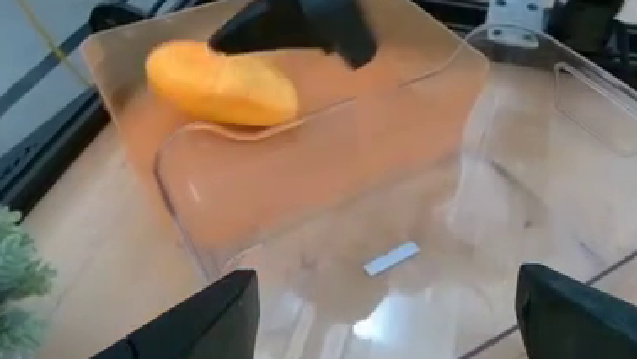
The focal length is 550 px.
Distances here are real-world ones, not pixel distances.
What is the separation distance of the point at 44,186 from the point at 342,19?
251 mm

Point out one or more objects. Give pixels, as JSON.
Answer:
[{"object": "clear container", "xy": [583, 108]}]

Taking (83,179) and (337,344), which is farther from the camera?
(83,179)

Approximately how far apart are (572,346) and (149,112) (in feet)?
1.206

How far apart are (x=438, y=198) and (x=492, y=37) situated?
0.194 metres

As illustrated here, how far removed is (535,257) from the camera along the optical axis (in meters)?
0.349

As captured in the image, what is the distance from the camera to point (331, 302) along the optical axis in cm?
33.0

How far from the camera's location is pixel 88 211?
384 millimetres

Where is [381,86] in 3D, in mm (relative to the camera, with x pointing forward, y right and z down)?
(461, 54, -78)

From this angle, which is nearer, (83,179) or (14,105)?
(83,179)

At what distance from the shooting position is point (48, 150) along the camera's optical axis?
40.6 cm

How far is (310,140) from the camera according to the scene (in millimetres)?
337

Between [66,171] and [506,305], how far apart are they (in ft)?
1.068

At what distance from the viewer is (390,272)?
1.129ft

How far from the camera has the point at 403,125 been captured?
370 mm

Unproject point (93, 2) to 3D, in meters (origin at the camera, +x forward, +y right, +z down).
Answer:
(2.199, -0.894, -0.704)

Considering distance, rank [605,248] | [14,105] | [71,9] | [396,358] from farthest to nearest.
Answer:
[71,9] → [14,105] → [605,248] → [396,358]

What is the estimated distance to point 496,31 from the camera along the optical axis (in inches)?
19.57
